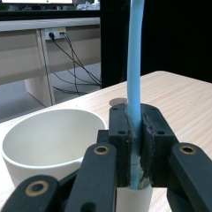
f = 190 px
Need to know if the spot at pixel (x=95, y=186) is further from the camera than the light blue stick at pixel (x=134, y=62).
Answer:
No
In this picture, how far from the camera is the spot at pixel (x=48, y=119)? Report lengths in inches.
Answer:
Around 6.6 inches.
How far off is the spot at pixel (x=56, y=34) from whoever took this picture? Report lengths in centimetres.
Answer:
137.9 centimetres or so.
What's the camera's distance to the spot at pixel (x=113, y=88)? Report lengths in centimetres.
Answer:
46.1 centimetres or so.
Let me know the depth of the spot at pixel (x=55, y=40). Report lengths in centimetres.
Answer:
It's 139.9 centimetres away.
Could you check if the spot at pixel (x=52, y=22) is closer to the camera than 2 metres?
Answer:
Yes
